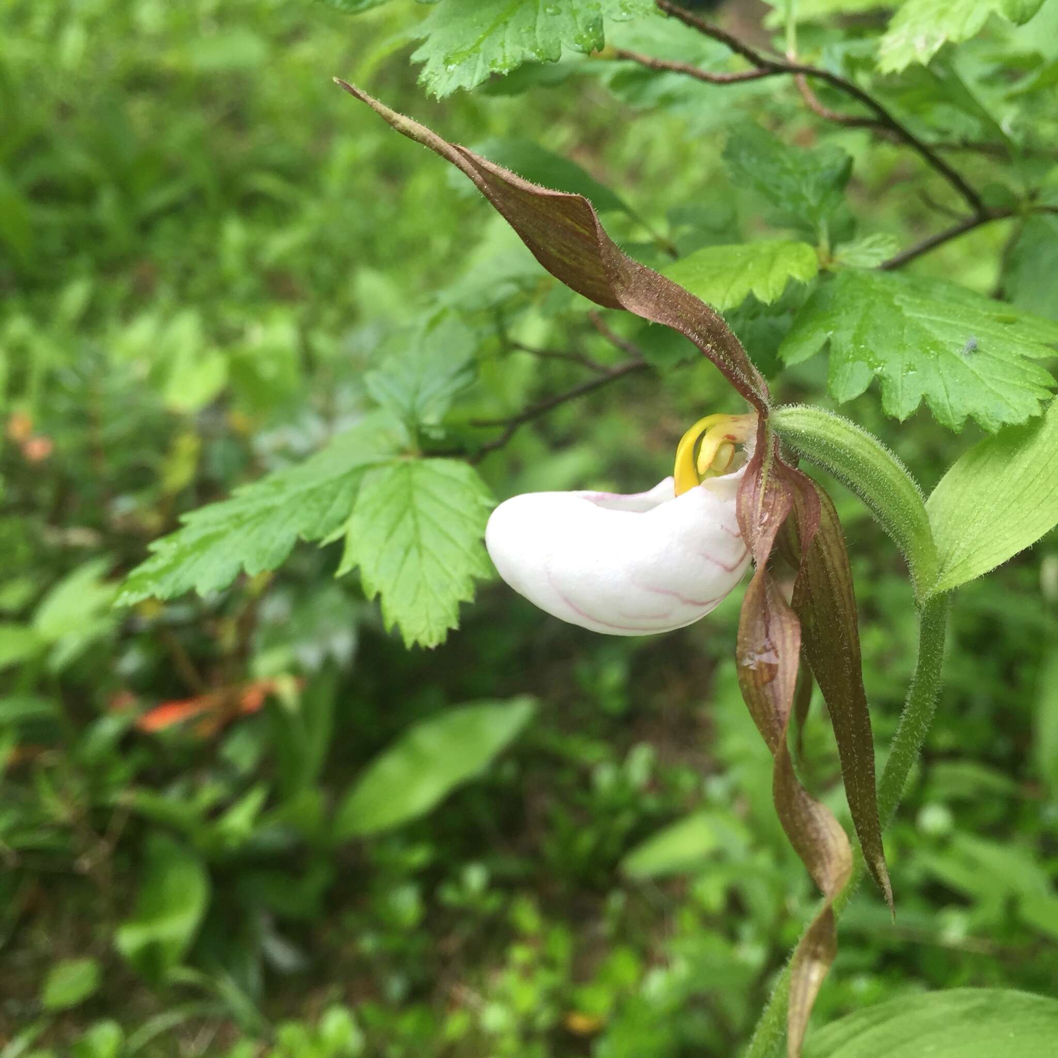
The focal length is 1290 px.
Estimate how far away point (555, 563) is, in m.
0.138
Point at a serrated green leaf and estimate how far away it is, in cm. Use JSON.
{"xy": [263, 519], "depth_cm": 16.4}
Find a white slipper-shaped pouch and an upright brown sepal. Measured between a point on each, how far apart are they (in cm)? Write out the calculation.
White slipper-shaped pouch: pixel (624, 553), depth ≈ 13.7 cm
Upright brown sepal: pixel (588, 252), depth ≈ 12.7 cm
Difference across the image ≈ 3.0 cm
Depth difference = 13.7 - 12.7 = 1.0 cm
Straight-line distance = sqrt(difference across the image^2 + depth difference^2) = sqrt(3.0^2 + 1.0^2) = 3.2 cm
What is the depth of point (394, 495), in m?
0.164
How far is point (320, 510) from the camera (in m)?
0.164
